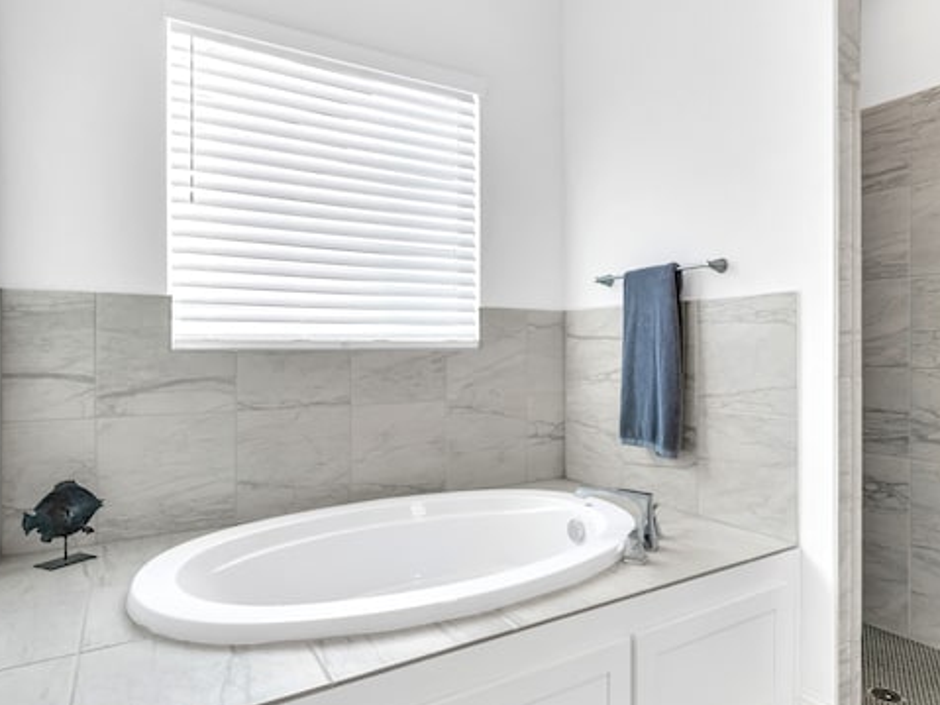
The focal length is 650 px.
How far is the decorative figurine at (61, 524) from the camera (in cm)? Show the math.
Edge pixels: (63, 480), (62, 568)
Real size ≈ 24.4 cm
Size in the image = √((63 − 62)² + (568 − 480)²) = 88 px
Depth = focal length × real size / size in the image = 650 × 24.4 / 88 = 180.2 cm
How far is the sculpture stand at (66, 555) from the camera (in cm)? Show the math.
Edge pixels: (34, 568), (90, 553)
Real size ≈ 16.4 cm
Size in the image = √((90 − 34)² + (568 − 553)²) = 58 px
Depth = focal length × real size / size in the image = 650 × 16.4 / 58 = 183.8 cm
